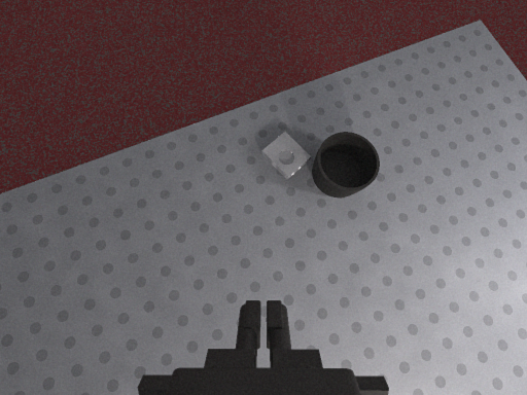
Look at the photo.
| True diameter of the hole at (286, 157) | 3 centimetres |
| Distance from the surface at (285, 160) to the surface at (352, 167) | 13 centimetres |
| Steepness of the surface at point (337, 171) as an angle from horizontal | 0° |
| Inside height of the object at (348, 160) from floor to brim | 6 centimetres |
